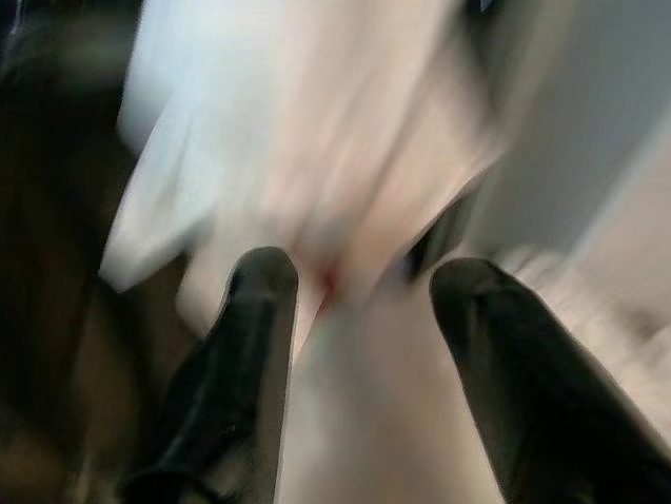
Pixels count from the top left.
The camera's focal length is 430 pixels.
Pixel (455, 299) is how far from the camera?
About 82mm
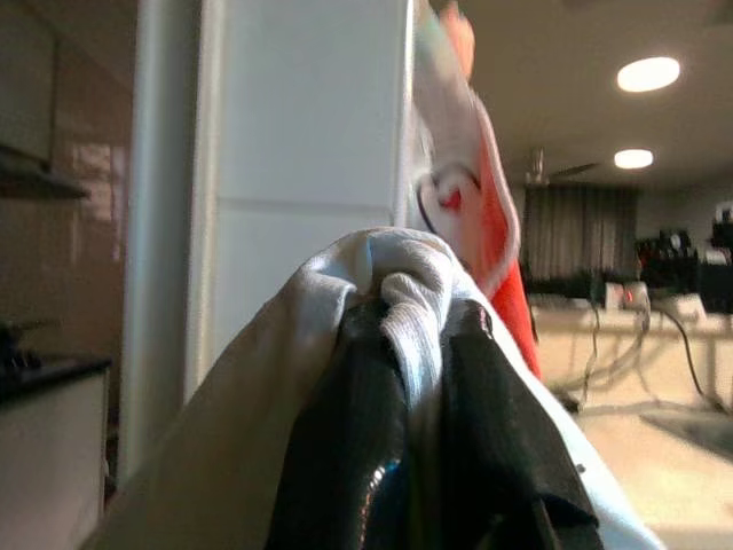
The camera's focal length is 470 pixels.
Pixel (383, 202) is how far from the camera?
About 343mm
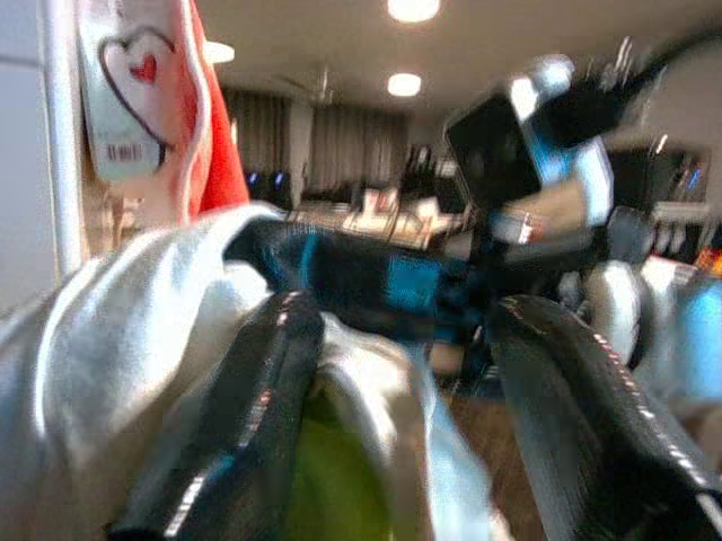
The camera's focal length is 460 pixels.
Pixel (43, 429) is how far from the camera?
About 77mm
